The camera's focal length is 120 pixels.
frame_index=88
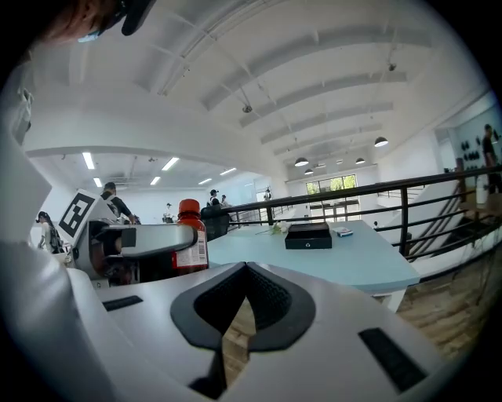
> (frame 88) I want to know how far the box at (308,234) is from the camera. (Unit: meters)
0.64 m
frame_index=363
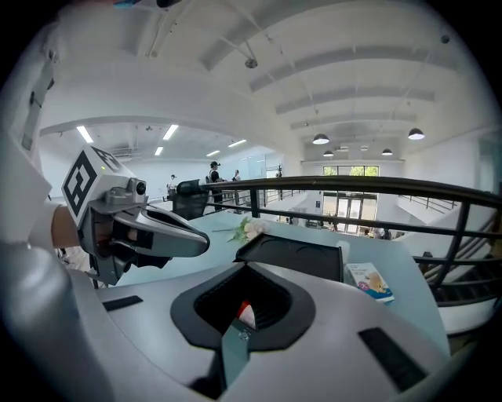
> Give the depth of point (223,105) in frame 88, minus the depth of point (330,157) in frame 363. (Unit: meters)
-2.62 m
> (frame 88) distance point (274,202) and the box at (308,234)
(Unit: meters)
0.69 m
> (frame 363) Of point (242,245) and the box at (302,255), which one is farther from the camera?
point (242,245)
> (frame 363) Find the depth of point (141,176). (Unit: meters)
3.96 m
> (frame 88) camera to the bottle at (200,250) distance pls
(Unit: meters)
0.12 m
